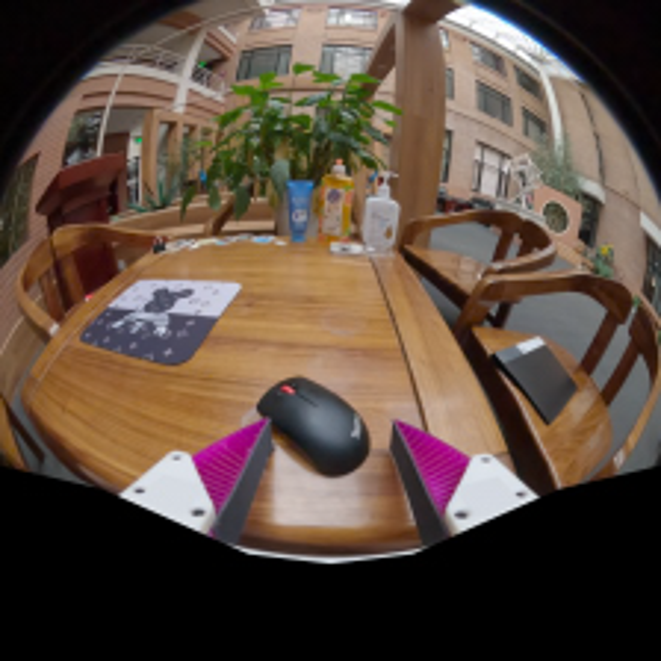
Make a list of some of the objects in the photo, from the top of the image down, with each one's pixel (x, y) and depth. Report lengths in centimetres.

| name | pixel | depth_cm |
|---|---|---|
| yellow pump bottle | [337, 190] | 54.8 |
| blue tube | [299, 193] | 56.7 |
| white pump bottle | [382, 216] | 58.7 |
| wooden chair | [452, 275] | 98.4 |
| mouse pad | [151, 320] | 31.1 |
| black notebook | [532, 367] | 50.8 |
| black computer mouse | [326, 429] | 17.9 |

